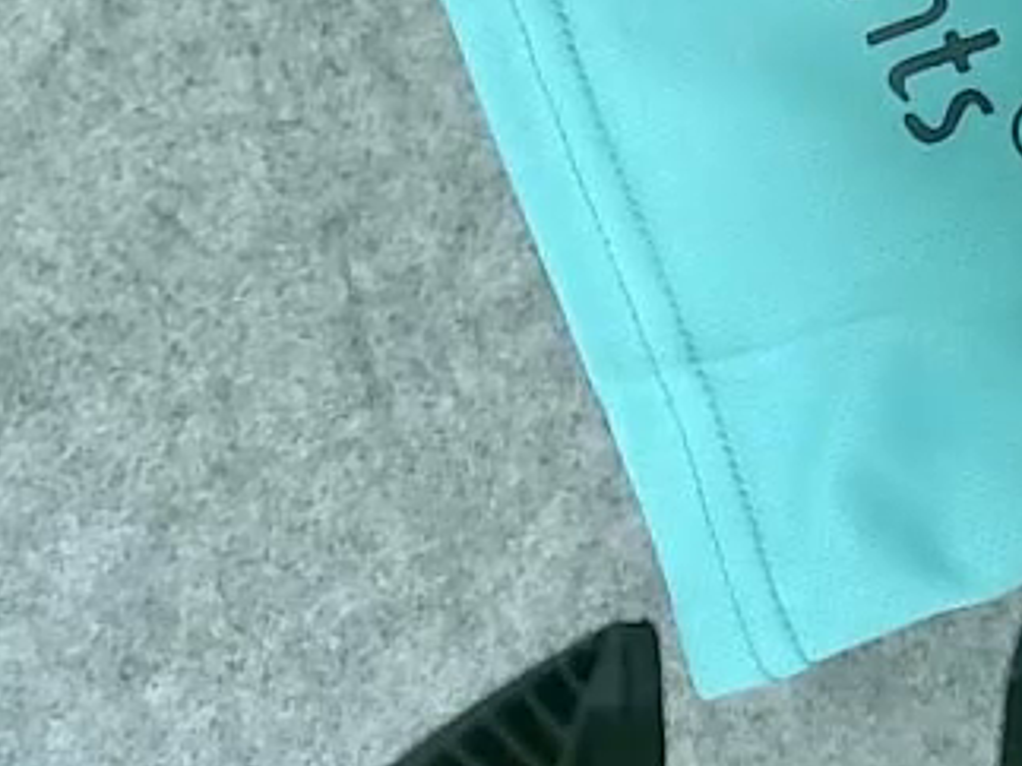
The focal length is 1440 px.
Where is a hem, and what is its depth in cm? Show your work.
Position in the image: (593, 261)
Edge pixels: (544, 261), (648, 223)
Size in the image = √((648 − 544)² + (261 − 223)²) = 111 px
Physical size ≈ 1.7 cm
Depth = focal length × physical size / size in the image = 1440 × 1.7 / 111 = 22.1 cm
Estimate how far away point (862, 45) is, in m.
0.210
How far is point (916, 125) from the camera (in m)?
0.210
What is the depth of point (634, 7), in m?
0.213
